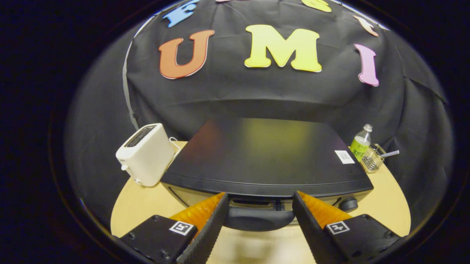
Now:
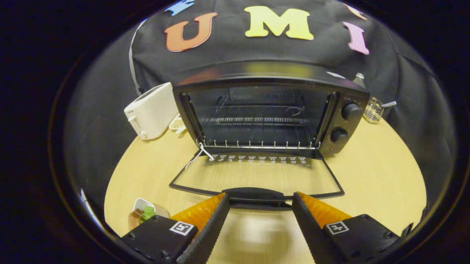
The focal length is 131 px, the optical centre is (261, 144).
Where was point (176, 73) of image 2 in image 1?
[170, 106]
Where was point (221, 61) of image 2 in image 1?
[217, 98]
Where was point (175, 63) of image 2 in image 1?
[168, 93]
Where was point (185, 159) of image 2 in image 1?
hidden
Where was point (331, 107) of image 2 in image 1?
hidden
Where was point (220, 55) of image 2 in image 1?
[216, 90]
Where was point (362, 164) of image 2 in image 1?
hidden
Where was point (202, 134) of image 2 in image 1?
hidden
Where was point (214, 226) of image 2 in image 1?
on the gripper
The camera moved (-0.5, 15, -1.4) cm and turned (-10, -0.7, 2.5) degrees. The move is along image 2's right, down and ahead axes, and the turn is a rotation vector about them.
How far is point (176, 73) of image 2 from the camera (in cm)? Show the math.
In image 1: (170, 106)
Lens distortion: too large to triangulate
Depth ≈ 47.9 cm
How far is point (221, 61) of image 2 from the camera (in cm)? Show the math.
In image 1: (217, 98)
Lens distortion: too large to triangulate
Depth ≈ 48.6 cm
